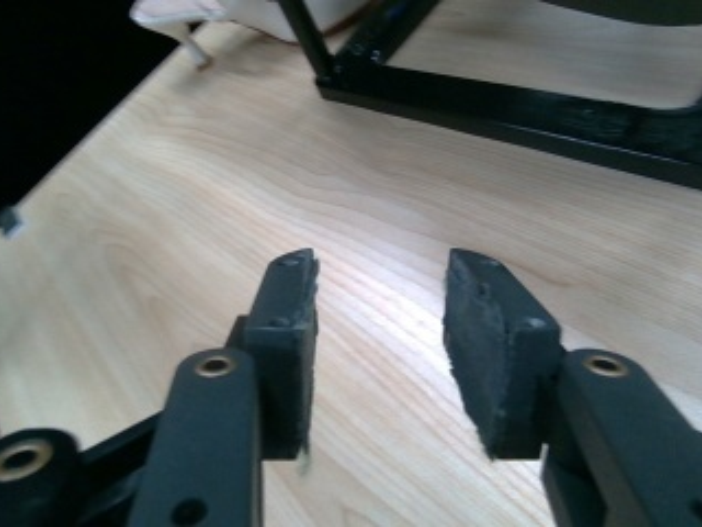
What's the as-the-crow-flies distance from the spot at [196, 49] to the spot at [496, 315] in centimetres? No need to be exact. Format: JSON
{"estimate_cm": 45}

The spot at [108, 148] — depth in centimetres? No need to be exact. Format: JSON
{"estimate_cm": 45}

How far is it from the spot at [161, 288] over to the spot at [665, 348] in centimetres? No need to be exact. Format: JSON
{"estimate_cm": 27}

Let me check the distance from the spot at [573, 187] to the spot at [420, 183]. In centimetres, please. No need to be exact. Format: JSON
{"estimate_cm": 8}

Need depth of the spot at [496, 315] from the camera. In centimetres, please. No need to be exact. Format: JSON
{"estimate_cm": 8}

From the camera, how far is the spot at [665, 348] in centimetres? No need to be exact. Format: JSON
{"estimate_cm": 17}

